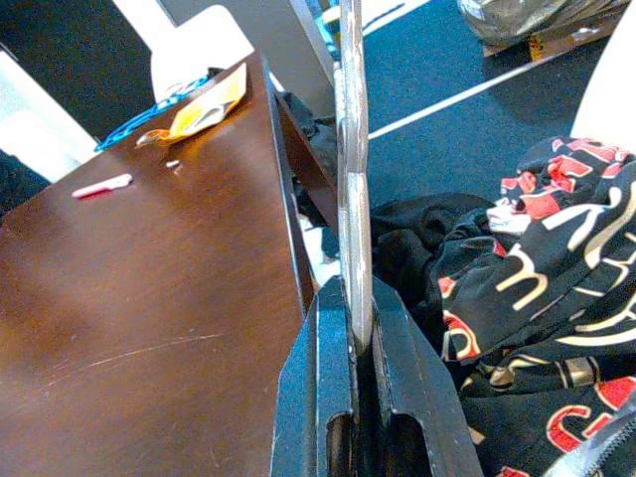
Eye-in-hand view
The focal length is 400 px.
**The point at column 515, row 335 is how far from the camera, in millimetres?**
I'd estimate 283 millimetres.

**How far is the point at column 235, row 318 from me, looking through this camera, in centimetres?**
23 centimetres, roughly.

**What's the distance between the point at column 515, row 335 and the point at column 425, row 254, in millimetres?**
188 millimetres

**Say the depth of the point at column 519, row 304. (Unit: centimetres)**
Around 28 centimetres.

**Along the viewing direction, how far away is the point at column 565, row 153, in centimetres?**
The camera is 38 centimetres from the point at column 565, row 153.

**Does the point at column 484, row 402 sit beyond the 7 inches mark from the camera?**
Yep

